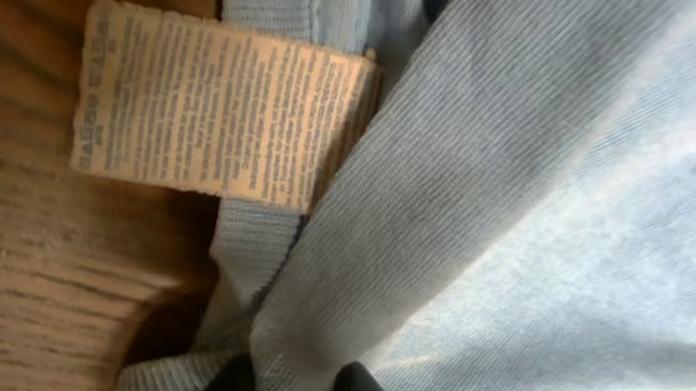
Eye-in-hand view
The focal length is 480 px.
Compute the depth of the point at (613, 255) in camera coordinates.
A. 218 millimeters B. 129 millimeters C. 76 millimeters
B
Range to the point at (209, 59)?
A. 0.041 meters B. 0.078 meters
B
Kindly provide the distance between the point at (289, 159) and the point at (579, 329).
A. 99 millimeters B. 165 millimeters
A
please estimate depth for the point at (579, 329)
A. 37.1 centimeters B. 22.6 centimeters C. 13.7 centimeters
C
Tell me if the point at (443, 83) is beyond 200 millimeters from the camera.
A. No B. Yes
A
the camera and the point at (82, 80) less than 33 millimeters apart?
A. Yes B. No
B
